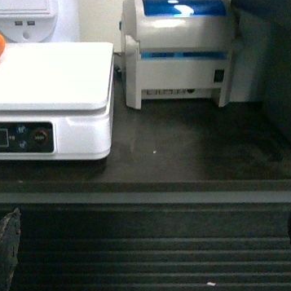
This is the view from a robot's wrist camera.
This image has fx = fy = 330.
**Question:** Is the gripper going to be short of the white-and-blue printer seen at (179, 45) even after moving 28 cm in the direction it points?
(A) No
(B) Yes
**Answer:** B

**Question:** right shift needed to reach the white-and-blue printer seen at (179, 45)?
(A) No
(B) Yes
**Answer:** B

